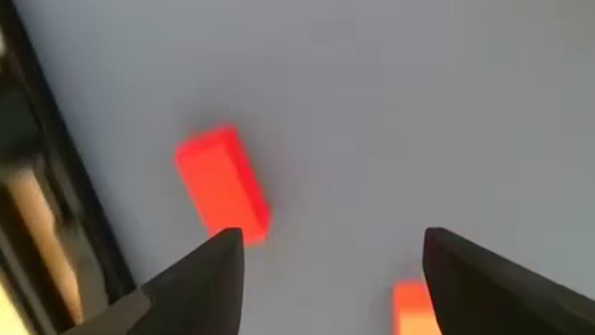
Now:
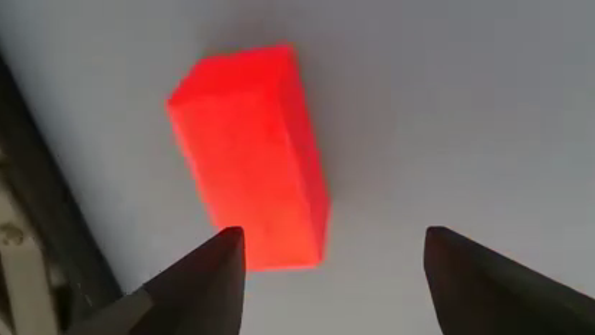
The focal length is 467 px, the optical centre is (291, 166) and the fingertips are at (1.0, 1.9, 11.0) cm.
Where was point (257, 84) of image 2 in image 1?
[219, 145]
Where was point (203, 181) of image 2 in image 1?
[196, 202]
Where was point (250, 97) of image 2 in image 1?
[217, 150]
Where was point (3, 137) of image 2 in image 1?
[82, 200]
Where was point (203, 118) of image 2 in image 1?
[194, 164]
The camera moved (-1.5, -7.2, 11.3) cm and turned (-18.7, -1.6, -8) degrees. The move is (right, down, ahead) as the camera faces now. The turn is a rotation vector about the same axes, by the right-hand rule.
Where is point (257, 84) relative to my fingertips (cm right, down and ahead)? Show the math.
Same point in image 1: (219, 145)
Lens distortion: small
Corrected for the turn = (219, 145) rotated by (18.7, 1.6, 8) degrees = (243, -25)
Shift in y = -25 − 84 = -109 px
Pixels from centre = -25 − 166 = -191 px
Depth = (focal length × move down − pixels from centre × move ahead) ÷ shift = (467 × (-7.2) − (-191) × 11.3) ÷ (-109) = (-3362.4 − (-2158.3)) ÷ (-109) = -1204.1 ÷ (-109) = 11.0 cm
Right of the camera = (x − centre x) × depth ÷ focal length = (257 − 291) × 11.0 ÷ 467 = -0.8 cm
Down from the camera = (y − centre y) × depth ÷ focal length = (84 − 166) × 11.0 ÷ 467 = -1.9 cm
From the fingertips = (right, down, depth) − fingertips = (-0.8, -1.9, 11.0) − (1.0, 1.9, 11.0) = (-1.8, -3.8, 0.0) cm
Between the fingers? no
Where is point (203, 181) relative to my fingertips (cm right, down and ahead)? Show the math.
Same point in image 1: (196, 202)
Lens distortion: small
Corrected for the turn = (196, 202) rotated by (18.7, 1.6, 8) degrees = (213, 34)
Shift in y = 34 − 181 = -147 px
Pixels from centre = 34 − 166 = -132 px
Depth = (focal length × move down − pixels from centre × move ahead) ÷ shift = (467 × (-7.2) − (-132) × 11.3) ÷ (-147) = (-3362.4 − (-1491.6)) ÷ (-147) = -1870.8 ÷ (-147) = 12.7 cm
Right of the camera = (x − centre x) × depth ÷ focal length = (203 − 291) × 12.7 ÷ 467 = -2.4 cm
Down from the camera = (y − centre y) × depth ÷ focal length = (181 − 166) × 12.7 ÷ 467 = 0.4 cm
From the fingertips = (right, down, depth) − fingertips = (-2.4, 0.4, 12.7) − (1.0, 1.9, 11.0) = (-3.4, -1.5, 1.7) cm
Between the fingers? no
